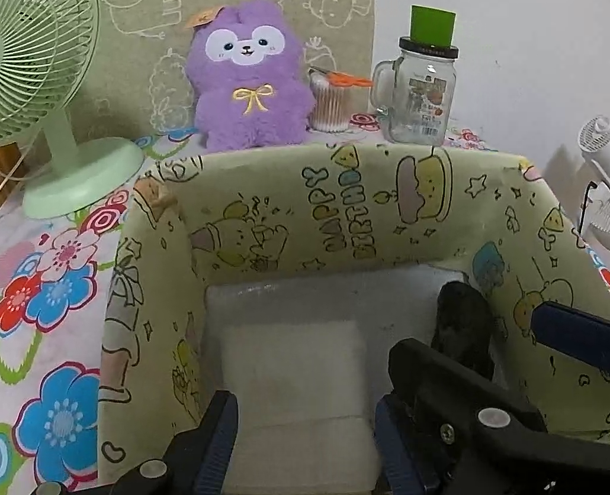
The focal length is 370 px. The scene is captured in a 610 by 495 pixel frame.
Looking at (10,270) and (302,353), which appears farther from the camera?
(10,270)

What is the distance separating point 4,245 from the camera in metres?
0.31

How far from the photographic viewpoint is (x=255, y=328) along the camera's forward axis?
0.18 meters

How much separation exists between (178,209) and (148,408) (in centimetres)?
8.9

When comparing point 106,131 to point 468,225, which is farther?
point 106,131

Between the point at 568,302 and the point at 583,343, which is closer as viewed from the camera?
the point at 583,343

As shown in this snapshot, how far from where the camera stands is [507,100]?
0.56 m

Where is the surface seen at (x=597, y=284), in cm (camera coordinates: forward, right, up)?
(12.2, 12.8, -1.0)

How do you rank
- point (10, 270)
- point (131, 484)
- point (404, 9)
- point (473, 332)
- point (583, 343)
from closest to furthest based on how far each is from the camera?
point (131, 484) < point (583, 343) < point (473, 332) < point (10, 270) < point (404, 9)

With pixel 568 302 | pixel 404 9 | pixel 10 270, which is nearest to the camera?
pixel 568 302

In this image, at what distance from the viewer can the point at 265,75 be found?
37.4 centimetres

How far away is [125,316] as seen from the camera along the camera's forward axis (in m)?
0.10

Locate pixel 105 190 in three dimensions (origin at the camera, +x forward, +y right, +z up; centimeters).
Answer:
(36.7, -22.4, 7.2)

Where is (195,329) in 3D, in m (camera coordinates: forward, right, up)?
(0.166, -0.053, -0.038)

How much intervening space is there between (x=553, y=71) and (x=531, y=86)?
0.07 m

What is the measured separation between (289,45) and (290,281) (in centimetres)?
32.6

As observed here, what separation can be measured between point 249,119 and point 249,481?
35.0 centimetres

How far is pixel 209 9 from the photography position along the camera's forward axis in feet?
1.30

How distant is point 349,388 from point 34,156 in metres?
0.58

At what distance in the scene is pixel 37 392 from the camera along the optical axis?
0.18 m

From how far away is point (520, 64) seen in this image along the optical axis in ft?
1.68

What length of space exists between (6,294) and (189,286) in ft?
0.78

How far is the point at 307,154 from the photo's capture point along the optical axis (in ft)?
0.50
